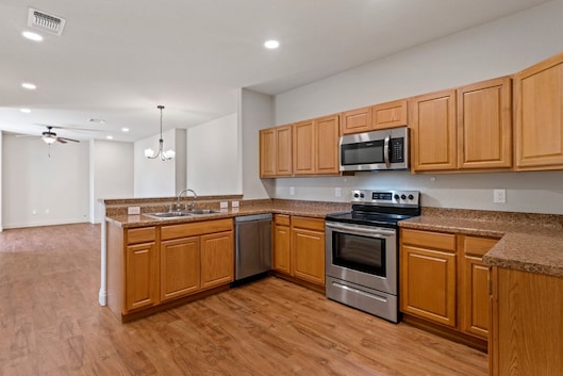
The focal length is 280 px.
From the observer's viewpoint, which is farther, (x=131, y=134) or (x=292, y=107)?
(x=131, y=134)

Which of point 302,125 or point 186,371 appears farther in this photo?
point 302,125

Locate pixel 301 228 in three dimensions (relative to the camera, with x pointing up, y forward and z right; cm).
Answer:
(-48, 345, 23)

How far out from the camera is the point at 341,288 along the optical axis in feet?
9.90

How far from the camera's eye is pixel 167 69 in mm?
3503

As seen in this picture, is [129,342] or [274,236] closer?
[129,342]

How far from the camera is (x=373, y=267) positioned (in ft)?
9.17

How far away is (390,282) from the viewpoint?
2.67 m

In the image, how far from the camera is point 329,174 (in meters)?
3.57

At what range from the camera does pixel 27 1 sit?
207 centimetres

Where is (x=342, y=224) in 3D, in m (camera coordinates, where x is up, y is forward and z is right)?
(-0.37, 2.99, 0.61)

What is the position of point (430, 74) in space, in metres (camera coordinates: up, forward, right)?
(1.18, 3.05, 1.52)

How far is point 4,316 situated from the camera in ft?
8.31

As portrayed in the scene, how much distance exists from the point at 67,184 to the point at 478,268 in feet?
32.3

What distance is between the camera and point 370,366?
2018 mm

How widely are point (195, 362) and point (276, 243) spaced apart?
6.24 feet

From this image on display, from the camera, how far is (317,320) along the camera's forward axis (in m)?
2.67

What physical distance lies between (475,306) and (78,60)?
455cm

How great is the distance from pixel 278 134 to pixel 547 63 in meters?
2.78

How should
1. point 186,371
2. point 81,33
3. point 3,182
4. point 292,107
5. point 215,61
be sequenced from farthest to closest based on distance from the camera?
point 3,182
point 292,107
point 215,61
point 81,33
point 186,371

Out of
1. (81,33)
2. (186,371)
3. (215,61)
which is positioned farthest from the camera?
(215,61)

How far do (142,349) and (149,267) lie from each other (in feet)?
2.41

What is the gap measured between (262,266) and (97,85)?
11.5 feet
